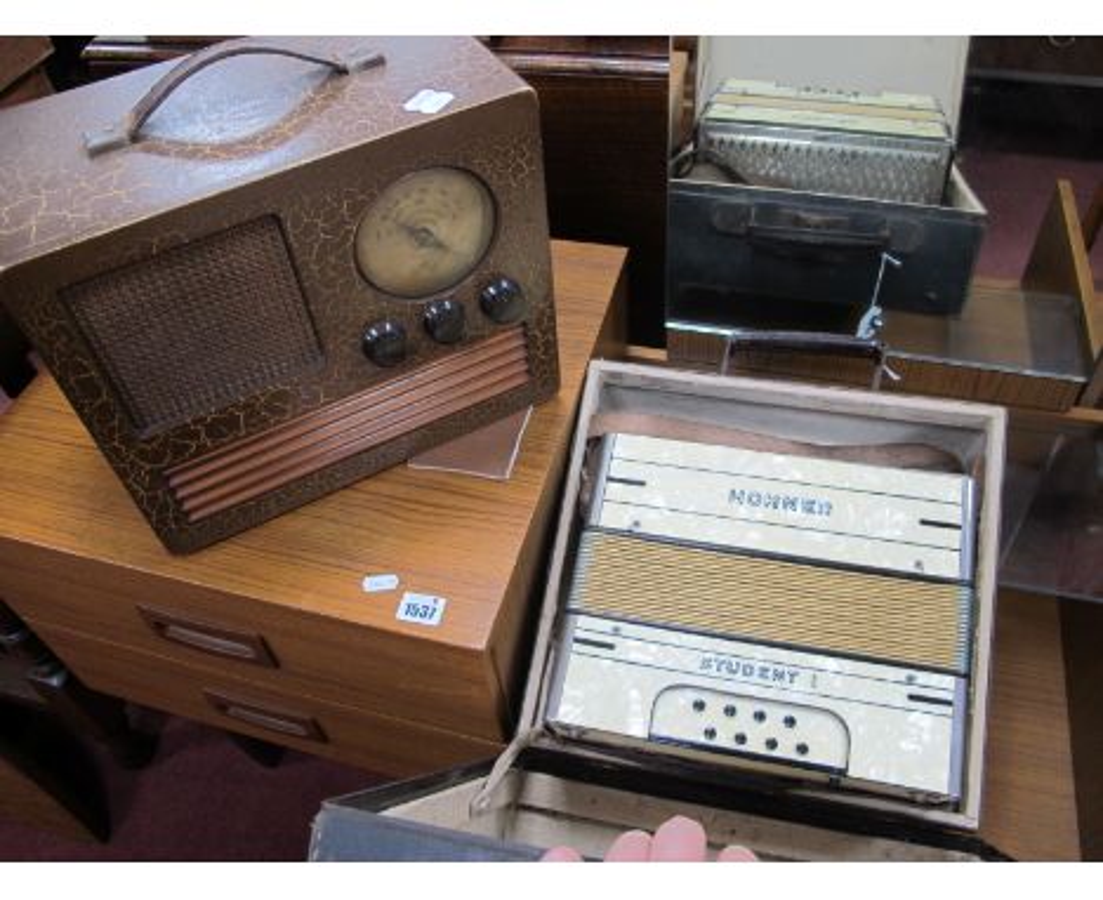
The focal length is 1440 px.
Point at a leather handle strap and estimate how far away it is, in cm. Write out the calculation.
Location: (771, 441)
Edges: (592, 418), (960, 465)
Apparent span = sqrt((960 - 592)^2 + (465 - 418)^2) = 371 px
Physical span: about 31.1 cm
Distance from the camera = focal length * physical span / apparent span = 1440 * 31.1 / 371 = 120.7 cm
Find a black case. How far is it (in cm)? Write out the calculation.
Location: (811, 253)
Edges: (668, 255), (976, 253)
Apparent span = sqrt((976 - 668)^2 + (255 - 253)^2) = 308 px
Physical span: about 28.7 cm
Distance from the camera = focal length * physical span / apparent span = 1440 * 28.7 / 308 = 134.2 cm
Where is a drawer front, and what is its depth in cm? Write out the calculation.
Location: (265, 712)
Edges: (43, 637), (496, 755)
Apparent span = sqrt((496 - 43)^2 + (755 - 637)^2) = 468 px
Physical span: about 41.1 cm
Distance from the camera = focal length * physical span / apparent span = 1440 * 41.1 / 468 = 126.5 cm
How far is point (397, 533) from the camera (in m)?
1.098
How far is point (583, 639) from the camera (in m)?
1.092
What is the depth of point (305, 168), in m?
0.942
